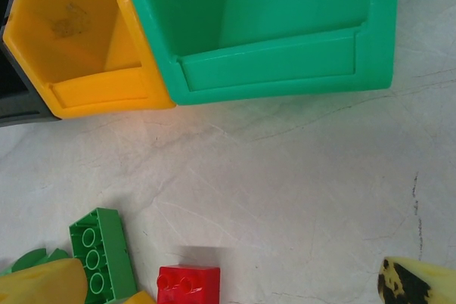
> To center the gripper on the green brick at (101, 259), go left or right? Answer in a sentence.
Aligning the TCP with the green brick at (101, 259) requires a shift to the left.
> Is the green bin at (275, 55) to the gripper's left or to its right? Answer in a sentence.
With the gripper as reference, the green bin at (275, 55) sits to the right.
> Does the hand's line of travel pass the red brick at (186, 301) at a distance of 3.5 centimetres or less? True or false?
false
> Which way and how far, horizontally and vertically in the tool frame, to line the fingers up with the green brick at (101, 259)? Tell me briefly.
Go 8.6 centimetres to the left and 7.5 centimetres down.
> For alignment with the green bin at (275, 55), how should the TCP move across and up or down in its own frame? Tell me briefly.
It's 2.2 centimetres to the right and 5.5 centimetres up.
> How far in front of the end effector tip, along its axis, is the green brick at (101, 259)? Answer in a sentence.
Along the tool axis, the green brick at (101, 259) sits beyond the tool tip by 8.1 centimetres.
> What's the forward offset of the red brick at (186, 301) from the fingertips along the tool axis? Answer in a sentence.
Measured along the approach axis, the fingertips are short of the red brick at (186, 301) by 4.5 centimetres.
